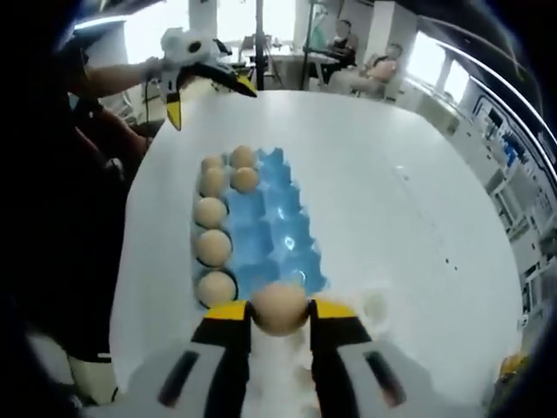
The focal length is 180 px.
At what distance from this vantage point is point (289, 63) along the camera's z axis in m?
1.55

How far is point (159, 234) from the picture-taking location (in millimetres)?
231

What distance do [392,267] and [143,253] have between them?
368 mm

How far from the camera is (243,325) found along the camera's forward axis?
0.08 meters

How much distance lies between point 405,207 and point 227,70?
39.8cm

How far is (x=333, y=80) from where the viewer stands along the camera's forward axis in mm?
1639

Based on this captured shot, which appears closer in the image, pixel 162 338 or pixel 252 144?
pixel 162 338

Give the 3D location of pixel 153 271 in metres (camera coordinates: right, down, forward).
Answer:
(-0.175, 0.078, 0.199)

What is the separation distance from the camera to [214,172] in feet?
0.76

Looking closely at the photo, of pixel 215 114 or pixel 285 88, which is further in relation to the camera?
pixel 285 88

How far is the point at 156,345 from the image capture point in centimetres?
14.4

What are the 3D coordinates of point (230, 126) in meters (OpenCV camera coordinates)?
(-0.122, -0.213, 0.398)

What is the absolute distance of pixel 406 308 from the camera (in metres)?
0.19

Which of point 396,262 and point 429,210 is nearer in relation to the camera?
point 396,262

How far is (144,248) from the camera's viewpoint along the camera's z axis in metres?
0.22

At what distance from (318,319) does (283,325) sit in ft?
0.08

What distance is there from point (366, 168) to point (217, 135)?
1.099ft
